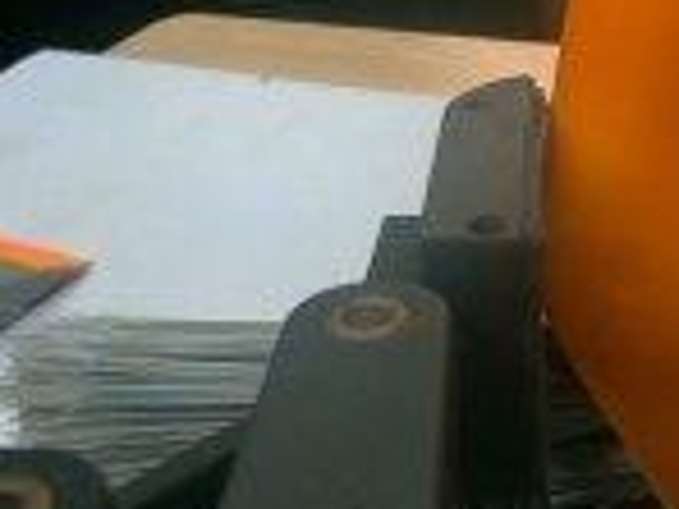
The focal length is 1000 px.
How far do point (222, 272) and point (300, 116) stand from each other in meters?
0.130

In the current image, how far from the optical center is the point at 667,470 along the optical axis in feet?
0.319

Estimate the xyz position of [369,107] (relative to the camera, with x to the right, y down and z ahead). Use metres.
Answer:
(0.017, -0.076, 0.517)

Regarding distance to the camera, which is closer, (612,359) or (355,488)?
(355,488)

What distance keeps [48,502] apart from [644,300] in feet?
0.172

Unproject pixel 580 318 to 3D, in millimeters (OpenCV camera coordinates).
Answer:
(23, 6, 95)

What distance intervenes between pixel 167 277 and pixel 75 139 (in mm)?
166

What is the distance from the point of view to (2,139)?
0.596m

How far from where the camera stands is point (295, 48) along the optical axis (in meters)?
0.637

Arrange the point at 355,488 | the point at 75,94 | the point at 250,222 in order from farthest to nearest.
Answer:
the point at 75,94
the point at 250,222
the point at 355,488

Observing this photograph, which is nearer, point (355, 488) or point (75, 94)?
point (355, 488)

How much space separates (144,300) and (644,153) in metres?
0.359

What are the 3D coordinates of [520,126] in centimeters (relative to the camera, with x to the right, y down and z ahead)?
(1.7, -1.2, 9.3)

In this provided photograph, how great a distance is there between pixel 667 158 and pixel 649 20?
12 millimetres

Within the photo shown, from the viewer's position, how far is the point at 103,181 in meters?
0.525

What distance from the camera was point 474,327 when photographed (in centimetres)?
7.8

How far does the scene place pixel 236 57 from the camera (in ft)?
2.126

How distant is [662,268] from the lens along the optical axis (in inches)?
3.49

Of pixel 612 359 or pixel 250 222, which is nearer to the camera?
pixel 612 359

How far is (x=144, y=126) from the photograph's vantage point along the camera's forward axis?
1.858 ft

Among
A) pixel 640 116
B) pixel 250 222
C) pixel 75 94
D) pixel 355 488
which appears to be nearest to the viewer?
pixel 355 488

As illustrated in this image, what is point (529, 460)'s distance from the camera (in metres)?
0.082
